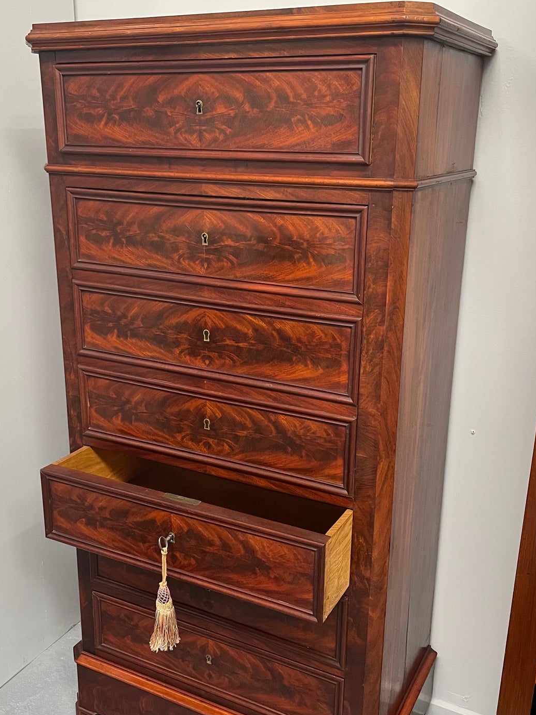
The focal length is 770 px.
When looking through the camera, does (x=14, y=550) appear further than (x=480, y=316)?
Yes

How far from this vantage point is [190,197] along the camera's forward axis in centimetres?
136

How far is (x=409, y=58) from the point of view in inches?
44.6

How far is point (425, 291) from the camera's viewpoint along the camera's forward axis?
4.48ft

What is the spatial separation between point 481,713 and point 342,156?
1.40m

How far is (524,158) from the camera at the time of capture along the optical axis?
1498 mm

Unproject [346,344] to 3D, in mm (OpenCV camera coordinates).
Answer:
(130, -22, 1281)

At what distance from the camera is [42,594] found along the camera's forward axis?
2060 millimetres

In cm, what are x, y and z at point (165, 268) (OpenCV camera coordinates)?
(-19, -16, 143)

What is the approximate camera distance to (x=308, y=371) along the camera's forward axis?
132 centimetres

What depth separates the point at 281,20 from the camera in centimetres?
117

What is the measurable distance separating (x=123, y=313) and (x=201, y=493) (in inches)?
19.5

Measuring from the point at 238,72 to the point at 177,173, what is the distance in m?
0.20

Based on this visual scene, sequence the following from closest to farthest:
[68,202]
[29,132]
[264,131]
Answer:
[264,131] → [68,202] → [29,132]

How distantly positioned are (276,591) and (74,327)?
669mm

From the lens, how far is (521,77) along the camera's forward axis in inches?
57.7

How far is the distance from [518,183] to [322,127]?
1.67ft

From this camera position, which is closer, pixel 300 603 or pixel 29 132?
pixel 300 603

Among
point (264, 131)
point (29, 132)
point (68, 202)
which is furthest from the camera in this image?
point (29, 132)

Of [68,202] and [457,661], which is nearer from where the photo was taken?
[68,202]

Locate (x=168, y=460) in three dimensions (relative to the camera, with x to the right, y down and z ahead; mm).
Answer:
(-200, 205, 1526)

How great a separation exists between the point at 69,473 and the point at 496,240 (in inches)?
38.3

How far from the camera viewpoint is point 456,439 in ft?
5.60
